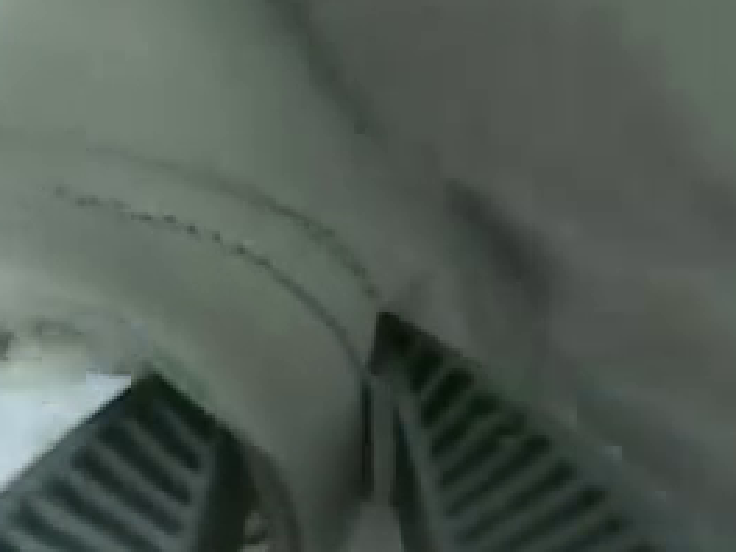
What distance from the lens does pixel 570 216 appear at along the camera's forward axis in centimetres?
18.6

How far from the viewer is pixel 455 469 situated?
107 mm

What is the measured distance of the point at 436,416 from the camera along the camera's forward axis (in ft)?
0.379

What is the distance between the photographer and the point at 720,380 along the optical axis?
189 mm

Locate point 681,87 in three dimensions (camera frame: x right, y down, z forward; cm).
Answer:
(4.6, -2.8, 18.2)

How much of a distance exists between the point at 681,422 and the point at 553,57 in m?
0.057

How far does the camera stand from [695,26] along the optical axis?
0.180 metres

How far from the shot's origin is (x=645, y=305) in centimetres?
18.7

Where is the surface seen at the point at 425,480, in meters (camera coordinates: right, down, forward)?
(0.005, 0.017, 0.105)

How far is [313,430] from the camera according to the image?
12.2 cm

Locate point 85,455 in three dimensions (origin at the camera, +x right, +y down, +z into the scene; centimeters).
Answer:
(-2.4, 1.5, 10.8)

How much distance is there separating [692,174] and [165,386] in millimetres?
98

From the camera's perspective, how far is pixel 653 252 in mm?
188

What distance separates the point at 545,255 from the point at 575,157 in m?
0.015

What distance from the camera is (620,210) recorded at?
186 millimetres
